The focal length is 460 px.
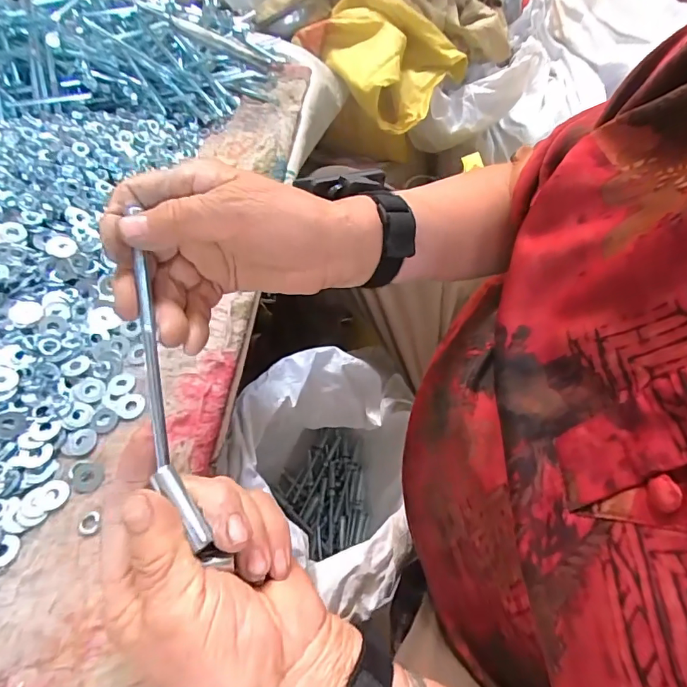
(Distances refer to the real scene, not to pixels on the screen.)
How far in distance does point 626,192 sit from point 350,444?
26.82 inches

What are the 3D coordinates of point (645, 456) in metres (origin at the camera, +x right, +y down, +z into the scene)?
(0.125, 0.046, 0.184)

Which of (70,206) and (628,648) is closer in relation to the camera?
(628,648)

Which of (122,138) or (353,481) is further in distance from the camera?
(353,481)

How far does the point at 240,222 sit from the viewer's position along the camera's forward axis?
240mm

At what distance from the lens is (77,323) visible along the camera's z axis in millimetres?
394

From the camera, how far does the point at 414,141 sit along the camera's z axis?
752mm

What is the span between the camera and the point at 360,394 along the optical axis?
1.849 feet

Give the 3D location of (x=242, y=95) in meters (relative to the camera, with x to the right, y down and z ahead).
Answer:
(-0.121, -0.304, 0.539)

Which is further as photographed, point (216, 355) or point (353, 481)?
point (353, 481)

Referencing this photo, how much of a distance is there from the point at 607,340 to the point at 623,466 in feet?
0.182

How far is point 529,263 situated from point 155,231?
0.643 feet

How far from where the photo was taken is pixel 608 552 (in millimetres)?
189

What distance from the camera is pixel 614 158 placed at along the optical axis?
0.221 m

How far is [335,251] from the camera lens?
0.275 m

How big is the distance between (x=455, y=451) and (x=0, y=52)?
58.0 cm

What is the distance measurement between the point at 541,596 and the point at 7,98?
1.997 feet

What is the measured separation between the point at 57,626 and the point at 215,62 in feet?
1.771

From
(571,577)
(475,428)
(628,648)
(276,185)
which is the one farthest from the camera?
(475,428)

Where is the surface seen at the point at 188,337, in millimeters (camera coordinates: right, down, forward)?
(-81, -6, 255)

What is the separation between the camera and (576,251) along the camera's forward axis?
22.2cm

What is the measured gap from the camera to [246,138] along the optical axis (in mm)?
504

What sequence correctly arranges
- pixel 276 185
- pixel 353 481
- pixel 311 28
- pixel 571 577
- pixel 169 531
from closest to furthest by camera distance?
1. pixel 571 577
2. pixel 169 531
3. pixel 276 185
4. pixel 311 28
5. pixel 353 481
